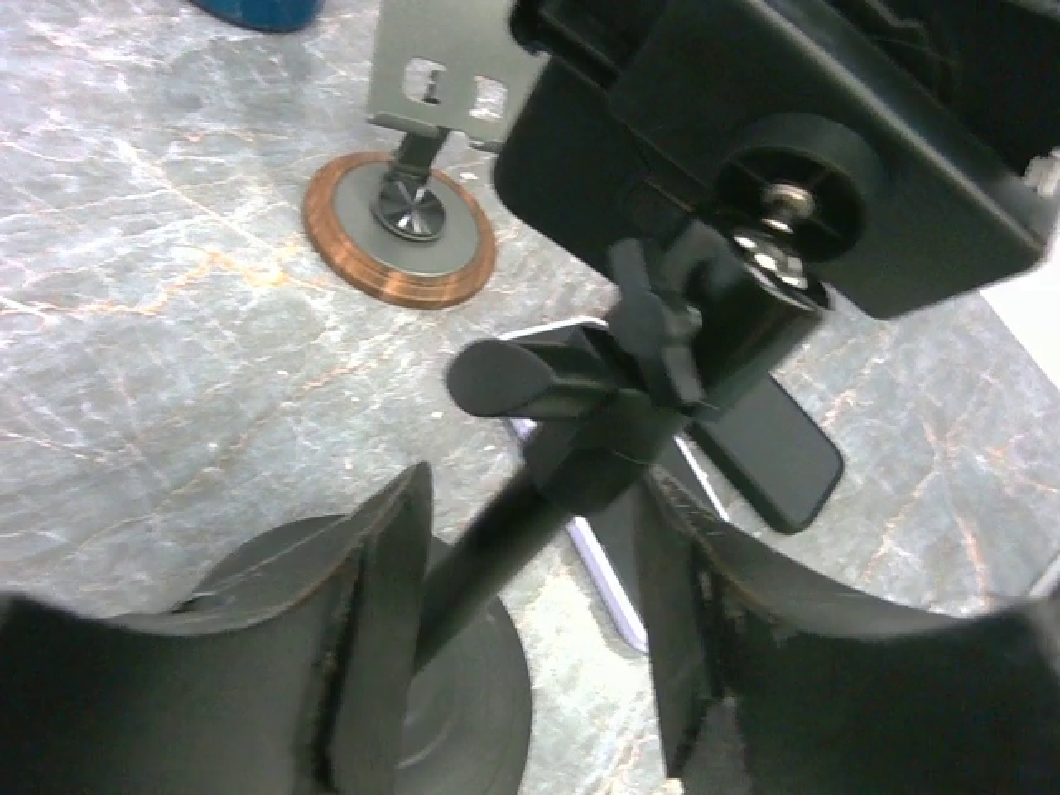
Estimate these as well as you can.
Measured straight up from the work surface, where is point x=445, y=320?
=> 0.000 metres.
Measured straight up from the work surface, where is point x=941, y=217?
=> 0.192 metres.
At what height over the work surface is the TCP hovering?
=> 0.104 metres.
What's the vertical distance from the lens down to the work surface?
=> 0.226 metres.
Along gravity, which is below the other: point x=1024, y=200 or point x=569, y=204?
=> Point x=569, y=204.
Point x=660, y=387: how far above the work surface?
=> 0.166 metres.
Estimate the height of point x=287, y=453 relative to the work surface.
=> 0.000 metres.
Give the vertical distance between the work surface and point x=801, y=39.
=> 0.199 metres.
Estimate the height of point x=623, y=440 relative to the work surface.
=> 0.148 metres.
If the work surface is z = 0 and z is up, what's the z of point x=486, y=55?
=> 0.091 metres.
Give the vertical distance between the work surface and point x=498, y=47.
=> 0.094 metres.
